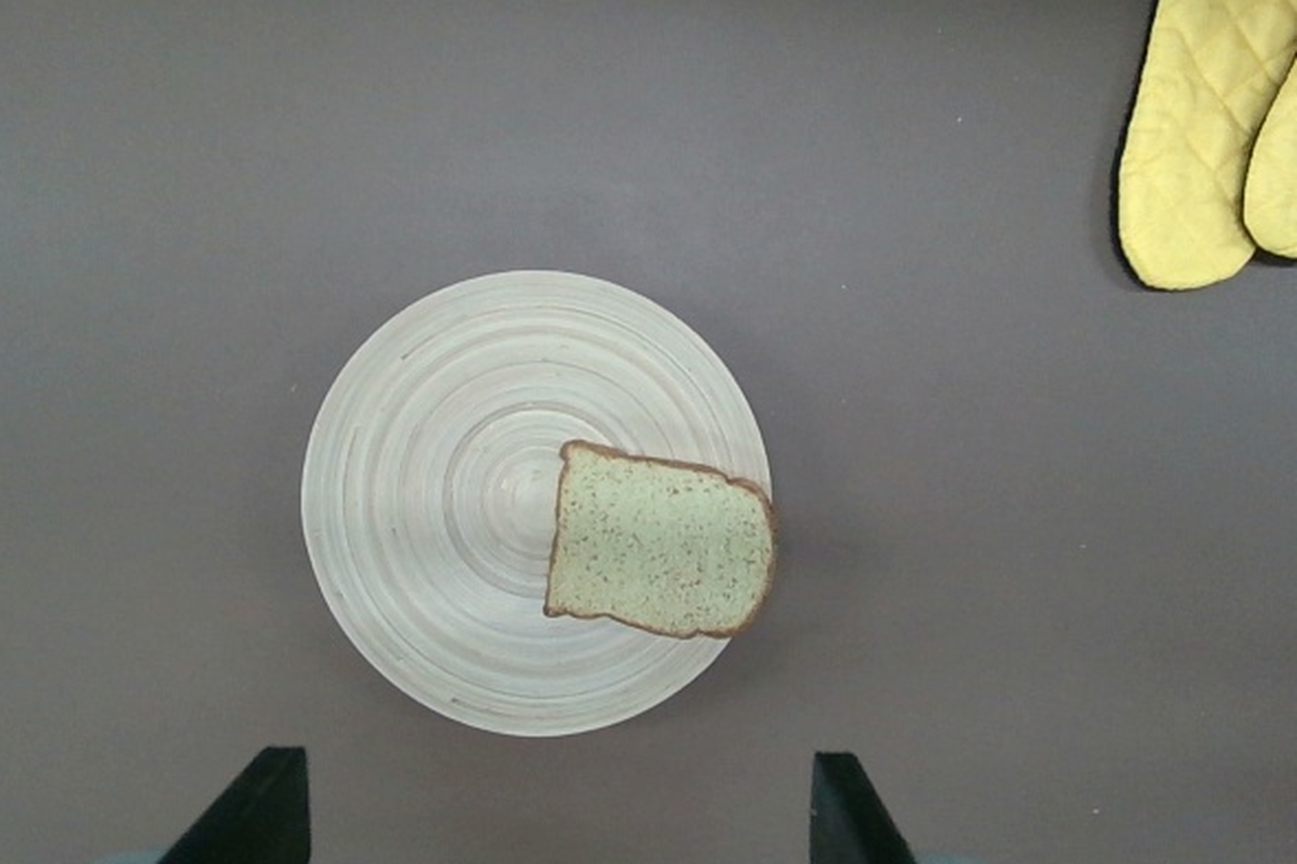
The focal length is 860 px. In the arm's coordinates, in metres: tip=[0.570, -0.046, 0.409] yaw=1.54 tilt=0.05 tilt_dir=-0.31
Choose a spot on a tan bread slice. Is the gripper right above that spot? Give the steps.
Tan bread slice: pixel (662, 546)
Spot straight below the gripper: (610, 464)
Offset right in the image ≈ 0.033 m
Offset up in the image ≈ -0.051 m
Image right, in the arm's axes = (cos(yaw), sin(yaw)) = (cos(1.54), sin(1.54)) = (0.031, 1.000)
Image up, in the arm's axes = (-sin(yaw), cos(yaw)) = (-1.000, 0.031)
Move = offset right * image right + offset up * image up = 0.033 * (0.031, 1.000) + (-0.051) * (-1.000, 0.031) = (0.052, 0.031) m
Goal = tip + move = (0.570, -0.046) + (0.052, 0.031) = (0.622, -0.015) m
Distance to move = sqrt(0.052^2 + 0.031^2) = 0.061 m
Lined up (within 0.02 m)? 0.061 >= 0.02, so no
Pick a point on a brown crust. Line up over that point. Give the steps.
Brown crust: pixel (603, 449)
Spot straight below the gripper: (610, 464)
Offset right in the image ≈ -0.004 m
Offset up in the image ≈ 0.008 m
Image right, in the arm's axes = (cos(yaw), sin(yaw)) = (cos(1.54), sin(1.54)) = (0.031, 1.000)
Image up, in the arm's axes = (-sin(yaw), cos(yaw)) = (-1.000, 0.031)
Move = offset right * image right + offset up * image up = -0.004 * (0.031, 1.000) + 0.008 * (-1.000, 0.031) = (-0.008, -0.004) m
Goal = tip + move = (0.570, -0.046) + (-0.008, -0.004) = (0.562, -0.050) m
Distance to move = sqrt((-0.008)^2 + (-0.004)^2) = 0.009 m
Lined up before moving (within 0.02 m)? 0.009 < 0.02, so yes
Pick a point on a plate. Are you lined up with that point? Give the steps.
Plate: pixel (431, 464)
Spot straight below the gripper: (610, 464)
Offset right in the image ≈ -0.118 m
Offset up in the image ≈ -0.002 m
Image right, in the arm's axes = (cos(yaw), sin(yaw)) = (cos(1.54), sin(1.54)) = (0.031, 1.000)
Image up, in the arm's axes = (-sin(yaw), cos(yaw)) = (-1.000, 0.031)
Move = offset right * image right + offset up * image up = -0.118 * (0.031, 1.000) + (-0.002) * (-1.000, 0.031) = (-0.002, -0.118) m
Goal = tip + move = (0.570, -0.046) + (-0.002, -0.118) = (0.568, -0.164) m
Distance to move = sqrt((-0.002)^2 + (-0.118)^2) = 0.118 m
Lined up (within 0.02 m)? 0.118 >= 0.02, so no
